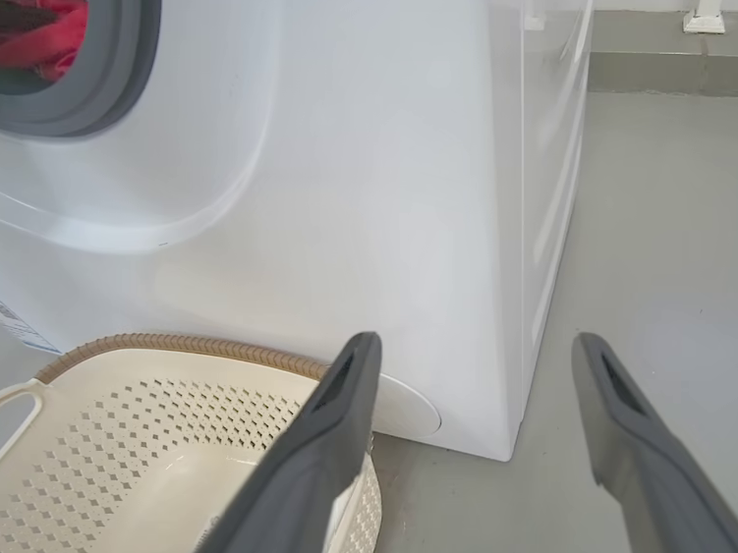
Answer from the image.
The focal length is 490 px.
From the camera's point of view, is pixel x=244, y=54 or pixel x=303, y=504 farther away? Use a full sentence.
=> Of pixel x=303, y=504 and pixel x=244, y=54, the camera is farther from pixel x=244, y=54.
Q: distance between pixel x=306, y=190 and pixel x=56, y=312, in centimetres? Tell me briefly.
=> The 3D distance between pixel x=306, y=190 and pixel x=56, y=312 comes to 38.5 centimetres.
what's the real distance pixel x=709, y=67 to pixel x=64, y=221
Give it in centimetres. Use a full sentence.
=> Pixel x=64, y=221 lies at a distance from pixel x=709, y=67 of about 97.6 centimetres.
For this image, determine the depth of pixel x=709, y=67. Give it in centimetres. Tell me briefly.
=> The camera's distance to pixel x=709, y=67 comes out to 78.9 centimetres.
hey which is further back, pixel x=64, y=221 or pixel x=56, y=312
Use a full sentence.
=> Seen from the camera, of pixel x=64, y=221 and pixel x=56, y=312 the further one is pixel x=56, y=312.
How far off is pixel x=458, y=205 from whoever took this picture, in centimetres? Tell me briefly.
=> Along the camera's viewing axis, pixel x=458, y=205 is 22.1 centimetres out.
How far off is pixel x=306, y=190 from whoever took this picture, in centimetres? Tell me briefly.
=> Looking through the camera, pixel x=306, y=190 is about 25.7 centimetres away.
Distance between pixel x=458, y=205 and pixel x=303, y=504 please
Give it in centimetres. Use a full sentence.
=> The segment joining pixel x=458, y=205 and pixel x=303, y=504 has a length of 17.3 centimetres.
